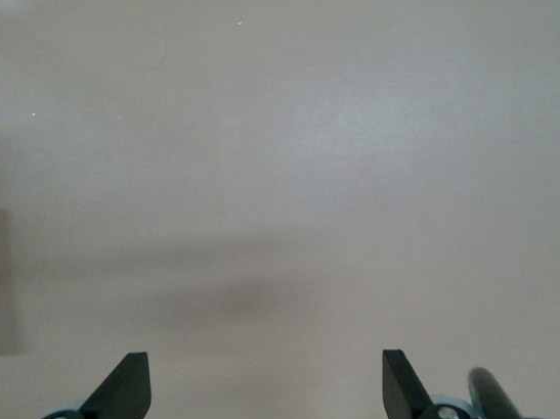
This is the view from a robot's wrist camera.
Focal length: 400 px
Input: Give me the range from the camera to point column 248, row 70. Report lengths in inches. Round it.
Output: The camera is 24 inches from point column 248, row 70.
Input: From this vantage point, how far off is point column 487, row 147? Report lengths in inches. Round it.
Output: 24 inches from the camera.
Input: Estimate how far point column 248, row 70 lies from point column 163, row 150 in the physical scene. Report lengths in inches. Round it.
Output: Around 7 inches.
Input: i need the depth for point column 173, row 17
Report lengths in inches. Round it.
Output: Point column 173, row 17 sits about 24 inches away.
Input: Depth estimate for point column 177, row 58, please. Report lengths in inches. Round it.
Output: Depth: 25 inches.
